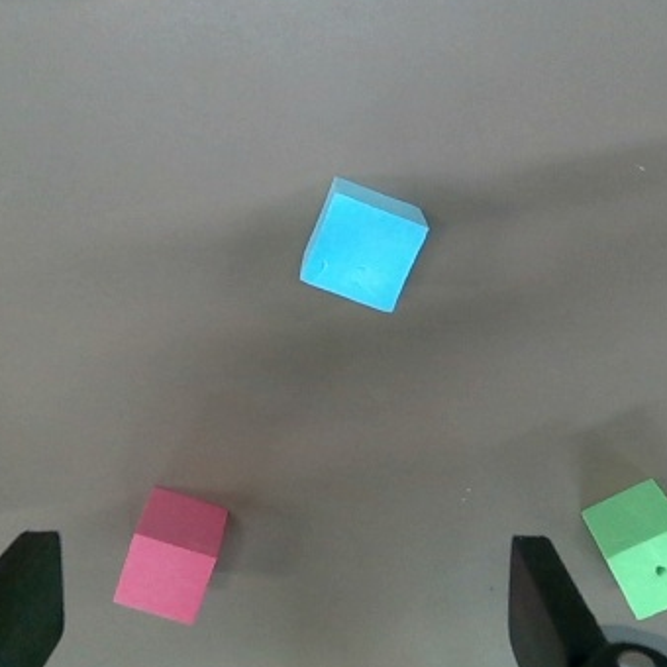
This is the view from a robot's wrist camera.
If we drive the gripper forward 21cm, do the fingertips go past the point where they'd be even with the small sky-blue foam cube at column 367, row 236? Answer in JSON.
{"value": false}
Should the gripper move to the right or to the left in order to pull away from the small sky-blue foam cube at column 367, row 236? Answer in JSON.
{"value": "left"}
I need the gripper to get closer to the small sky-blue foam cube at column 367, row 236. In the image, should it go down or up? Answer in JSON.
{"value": "up"}
